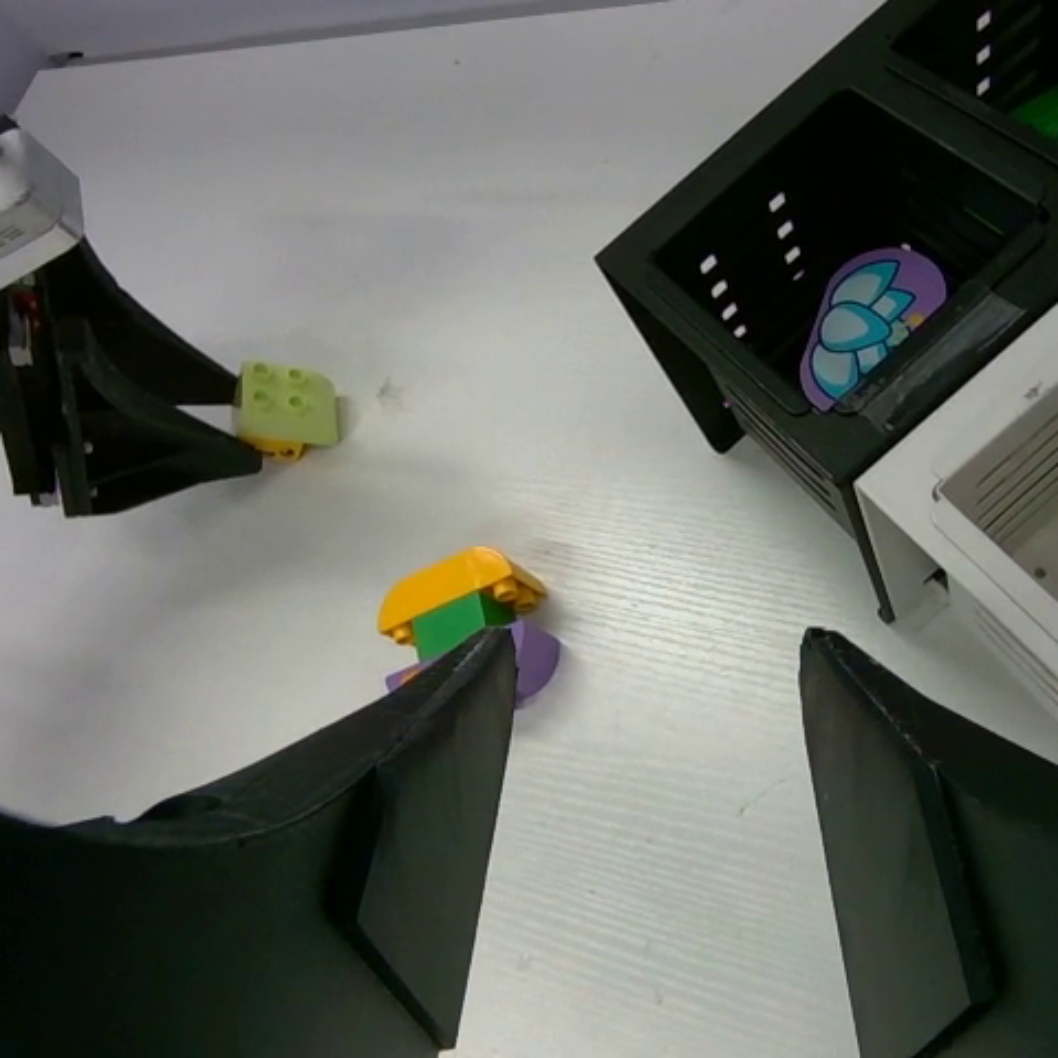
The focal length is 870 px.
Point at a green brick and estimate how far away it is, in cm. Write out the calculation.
Position in the image: (281, 402)
Edges: (236, 398), (336, 410)
Span in pixels = √((336 − 236)² + (410 − 398)²) = 101 px
Physical span ≈ 4.6 cm
Distance = focal length × physical span ÷ span in pixels = 870 × 4.6 ÷ 101 = 39.6 cm
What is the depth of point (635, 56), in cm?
47.4
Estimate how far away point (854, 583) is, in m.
0.327
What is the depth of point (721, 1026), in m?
0.286
